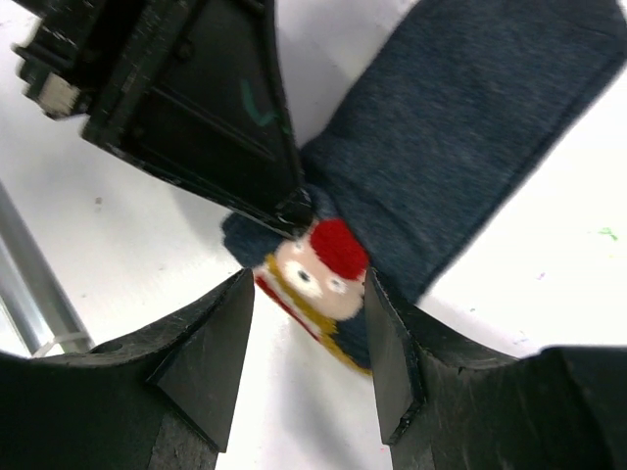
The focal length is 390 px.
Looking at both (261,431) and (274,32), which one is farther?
(261,431)

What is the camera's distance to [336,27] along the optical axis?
0.616ft

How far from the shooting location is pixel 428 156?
16.9 cm

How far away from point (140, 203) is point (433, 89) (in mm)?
156

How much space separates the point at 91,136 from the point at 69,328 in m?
0.137

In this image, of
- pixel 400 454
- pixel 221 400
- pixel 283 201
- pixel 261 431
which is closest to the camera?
pixel 400 454

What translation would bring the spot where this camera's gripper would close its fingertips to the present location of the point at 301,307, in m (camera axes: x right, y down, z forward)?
(-0.004, 0.014, 0.019)

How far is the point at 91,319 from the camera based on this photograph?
0.652 ft

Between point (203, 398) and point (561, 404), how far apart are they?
7.9cm

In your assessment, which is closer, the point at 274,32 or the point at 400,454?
the point at 400,454

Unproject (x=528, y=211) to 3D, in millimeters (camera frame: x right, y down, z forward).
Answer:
(85, -9, 157)

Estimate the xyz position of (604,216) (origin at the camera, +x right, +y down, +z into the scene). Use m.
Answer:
(0.112, -0.006, 0.151)

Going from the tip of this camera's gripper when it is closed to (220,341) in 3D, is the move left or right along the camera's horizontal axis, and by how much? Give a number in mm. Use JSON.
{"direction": "left", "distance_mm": 22}

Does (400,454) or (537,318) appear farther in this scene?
(537,318)

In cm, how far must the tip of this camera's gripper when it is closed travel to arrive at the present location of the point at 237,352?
3.9

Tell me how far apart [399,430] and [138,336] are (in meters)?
0.061

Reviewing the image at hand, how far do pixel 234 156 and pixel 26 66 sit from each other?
0.061 meters

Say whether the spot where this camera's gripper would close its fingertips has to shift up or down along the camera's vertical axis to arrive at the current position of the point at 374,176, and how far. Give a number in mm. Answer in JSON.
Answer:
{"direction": "up", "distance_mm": 44}

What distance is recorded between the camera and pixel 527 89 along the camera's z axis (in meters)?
0.162

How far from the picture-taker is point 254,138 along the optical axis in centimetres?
13.6

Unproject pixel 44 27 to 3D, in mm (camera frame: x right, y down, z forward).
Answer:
(-69, -51, 95)

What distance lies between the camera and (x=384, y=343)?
10.2 centimetres

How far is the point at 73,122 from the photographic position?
0.718ft

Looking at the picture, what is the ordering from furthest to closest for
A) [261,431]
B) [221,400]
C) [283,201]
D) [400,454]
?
[261,431] → [283,201] → [221,400] → [400,454]

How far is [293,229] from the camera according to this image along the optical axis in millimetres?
158

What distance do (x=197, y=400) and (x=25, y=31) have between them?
0.271 m

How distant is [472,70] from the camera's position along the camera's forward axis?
0.168 meters
